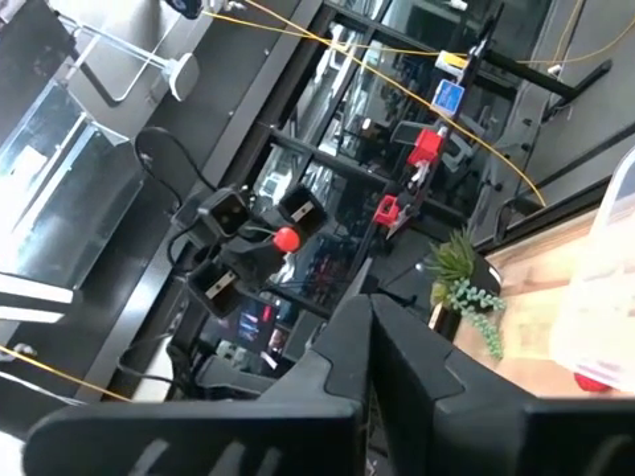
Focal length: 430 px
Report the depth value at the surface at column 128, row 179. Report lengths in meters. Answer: Around 3.36 m
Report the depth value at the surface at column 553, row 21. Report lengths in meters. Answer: Around 4.03 m
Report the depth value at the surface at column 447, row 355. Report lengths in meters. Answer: Around 0.07 m
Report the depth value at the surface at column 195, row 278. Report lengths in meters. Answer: Around 0.49 m
